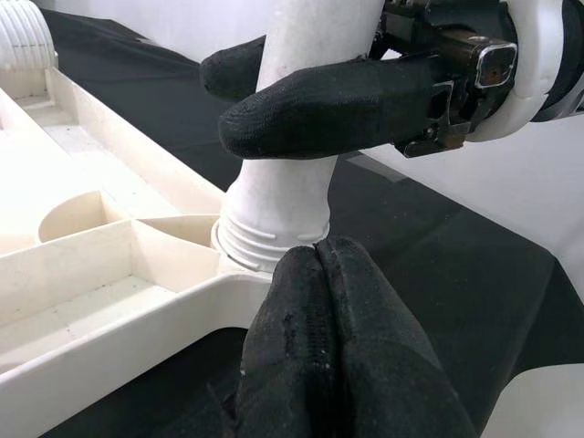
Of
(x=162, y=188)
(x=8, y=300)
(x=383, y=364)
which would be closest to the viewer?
(x=383, y=364)

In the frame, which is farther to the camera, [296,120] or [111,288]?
[111,288]

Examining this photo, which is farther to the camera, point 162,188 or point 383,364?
point 162,188

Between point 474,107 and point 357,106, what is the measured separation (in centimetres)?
3.8

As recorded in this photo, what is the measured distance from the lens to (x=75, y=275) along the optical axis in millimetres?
158

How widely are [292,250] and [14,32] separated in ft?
1.016

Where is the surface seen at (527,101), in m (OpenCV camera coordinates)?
(0.067, -0.034, 0.107)

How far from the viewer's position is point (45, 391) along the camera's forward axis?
96 millimetres

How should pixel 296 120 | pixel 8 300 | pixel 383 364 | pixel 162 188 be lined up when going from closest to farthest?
1. pixel 383 364
2. pixel 296 120
3. pixel 8 300
4. pixel 162 188

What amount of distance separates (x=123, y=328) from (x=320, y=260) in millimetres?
65

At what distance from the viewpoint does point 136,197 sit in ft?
0.748

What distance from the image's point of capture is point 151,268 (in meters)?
0.173

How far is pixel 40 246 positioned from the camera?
0.142 meters

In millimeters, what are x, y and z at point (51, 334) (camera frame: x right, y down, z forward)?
(-96, 46, 145)

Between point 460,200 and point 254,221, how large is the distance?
0.903 feet

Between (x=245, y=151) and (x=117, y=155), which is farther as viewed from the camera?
(x=117, y=155)

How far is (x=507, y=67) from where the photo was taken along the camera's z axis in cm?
9.8

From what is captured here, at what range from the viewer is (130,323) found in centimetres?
10.9

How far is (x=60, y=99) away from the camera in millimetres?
316

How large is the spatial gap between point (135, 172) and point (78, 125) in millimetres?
97

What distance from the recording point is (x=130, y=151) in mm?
253

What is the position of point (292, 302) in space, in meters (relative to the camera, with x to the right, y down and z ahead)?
(-0.001, 0.015, 0.067)

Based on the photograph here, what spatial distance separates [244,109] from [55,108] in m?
0.309
